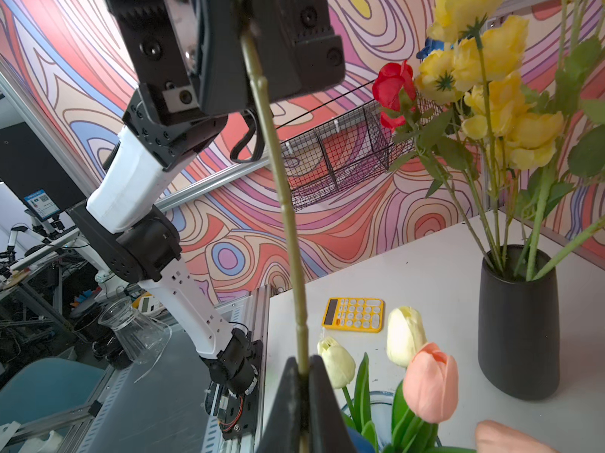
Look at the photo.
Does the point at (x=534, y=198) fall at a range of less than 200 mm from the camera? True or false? False
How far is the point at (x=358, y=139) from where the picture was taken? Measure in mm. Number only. 659
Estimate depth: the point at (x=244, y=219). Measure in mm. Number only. 747
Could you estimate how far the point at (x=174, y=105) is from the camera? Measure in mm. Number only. 130
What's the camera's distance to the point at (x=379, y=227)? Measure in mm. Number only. 798
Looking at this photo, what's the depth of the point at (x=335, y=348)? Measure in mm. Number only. 234
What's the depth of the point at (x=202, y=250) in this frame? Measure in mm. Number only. 784
